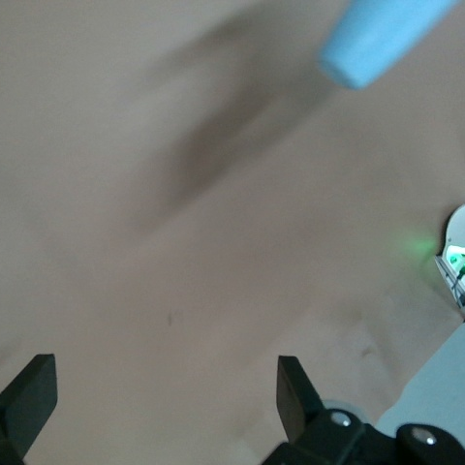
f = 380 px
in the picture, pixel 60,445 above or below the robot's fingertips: Below.
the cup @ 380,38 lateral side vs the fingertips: Right.
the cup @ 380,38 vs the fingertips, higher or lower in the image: Higher.
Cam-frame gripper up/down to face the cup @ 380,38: Up.
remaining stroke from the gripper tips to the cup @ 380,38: 0.218 m.
